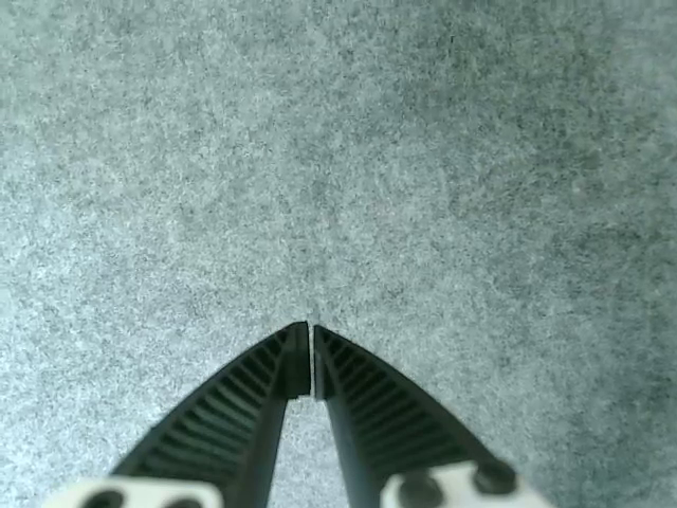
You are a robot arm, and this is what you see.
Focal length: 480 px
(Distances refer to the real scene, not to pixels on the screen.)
Could you work out the distance between the spot at <152, 214> and the spot at <470, 245>?
=> 0.164 m
The spot at <470, 245> is how far from the camera?
=> 0.235 m
I'm trying to tell which is farther from the camera, the spot at <442, 428> or the spot at <575, 453>.
=> The spot at <575, 453>
Let me know the depth of the spot at <55, 257>.
=> 0.263 m
I'd like the distance from the camera to the spot at <584, 309>.
=> 0.234 m
If you measured straight from the spot at <584, 309> to the spot at <442, 428> with a ruler, what would you get?
=> 0.176 m
If I drew a straight line from the spot at <575, 453> to the spot at <549, 276>, how long would it be?
=> 0.095 m
